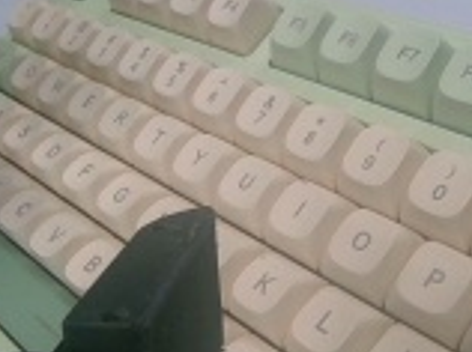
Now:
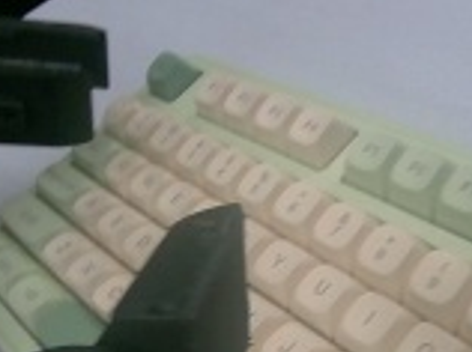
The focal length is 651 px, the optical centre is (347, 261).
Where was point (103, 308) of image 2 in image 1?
[11, 229]
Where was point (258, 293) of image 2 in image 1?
[180, 196]
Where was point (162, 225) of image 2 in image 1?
[75, 132]
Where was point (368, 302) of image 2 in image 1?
[299, 193]
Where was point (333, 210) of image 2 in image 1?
[257, 95]
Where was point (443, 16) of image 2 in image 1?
out of view
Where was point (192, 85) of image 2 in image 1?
out of view
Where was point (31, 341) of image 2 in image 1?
out of view
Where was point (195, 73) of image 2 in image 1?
out of view
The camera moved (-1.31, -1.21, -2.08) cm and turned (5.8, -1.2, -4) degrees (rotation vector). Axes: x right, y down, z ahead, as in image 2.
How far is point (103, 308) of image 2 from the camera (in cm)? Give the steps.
Match in image 1: (11, 229)
Lens distortion: small
Corrected for the turn = (11, 229) rotated by (-5.8, 1.2, 4) degrees = (29, 272)
Disparity in x = 29 − 103 = -74 px
Pixels from centre = 29 − 347 = -318 px
Depth = (focal length × move right − pixels from centre × move ahead) ÷ disparity = (651 × (-1.31) − (-318) × (-2.08)) ÷ (-74) = (-852.81 − 661.44) ÷ (-74) = -1514.25 ÷ (-74) = 20.5 cm
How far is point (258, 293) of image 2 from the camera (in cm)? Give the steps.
Match in image 1: (180, 196)
Lens distortion: small
Corrected for the turn = (180, 196) rotated by (-5.8, 1.2, 4) degrees = (198, 251)
Disparity in x = 198 − 258 = -60 px
Pixels from centre = 198 − 347 = -149 px
Depth = (focal length × move right − pixels from centre × move ahead) ÷ disparity = (651 × (-1.31) − (-149) × (-2.08)) ÷ (-60) = (-852.81 − 309.92) ÷ (-60) = -1162.73 ÷ (-60) = 19.4 cm
